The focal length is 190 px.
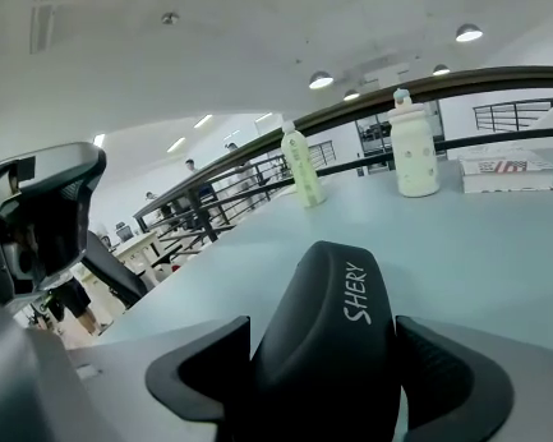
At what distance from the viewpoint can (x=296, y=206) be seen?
0.542 metres

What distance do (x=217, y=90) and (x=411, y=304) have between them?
433.6 cm

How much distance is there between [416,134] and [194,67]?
4.045 m

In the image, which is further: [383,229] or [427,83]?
[427,83]

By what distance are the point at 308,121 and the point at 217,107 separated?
3548mm

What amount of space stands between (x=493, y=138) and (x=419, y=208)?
1.805 ft

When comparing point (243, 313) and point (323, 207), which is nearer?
point (243, 313)

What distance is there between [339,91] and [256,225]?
7.123 metres

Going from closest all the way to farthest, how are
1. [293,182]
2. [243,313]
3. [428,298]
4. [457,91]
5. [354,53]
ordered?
[428,298]
[243,313]
[457,91]
[293,182]
[354,53]

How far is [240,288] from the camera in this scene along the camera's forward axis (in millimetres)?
278

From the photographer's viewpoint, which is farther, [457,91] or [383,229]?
[457,91]

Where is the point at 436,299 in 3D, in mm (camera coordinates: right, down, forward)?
(129, 68, 118)

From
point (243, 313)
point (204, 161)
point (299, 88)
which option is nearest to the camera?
point (243, 313)

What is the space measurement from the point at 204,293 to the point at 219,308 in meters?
0.068

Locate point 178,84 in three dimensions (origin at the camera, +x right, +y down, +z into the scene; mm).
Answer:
(-1733, -2212, 2779)

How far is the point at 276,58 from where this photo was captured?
3.923 m

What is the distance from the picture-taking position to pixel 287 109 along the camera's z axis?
196.00 inches

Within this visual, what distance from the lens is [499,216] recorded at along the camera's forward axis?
0.469 feet

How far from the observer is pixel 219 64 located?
3182 millimetres

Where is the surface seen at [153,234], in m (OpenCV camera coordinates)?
(-1.214, 0.127, 1.826)

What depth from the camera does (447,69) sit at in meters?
3.351

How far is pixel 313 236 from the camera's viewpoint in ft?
1.077

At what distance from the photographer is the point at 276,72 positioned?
4.298 metres
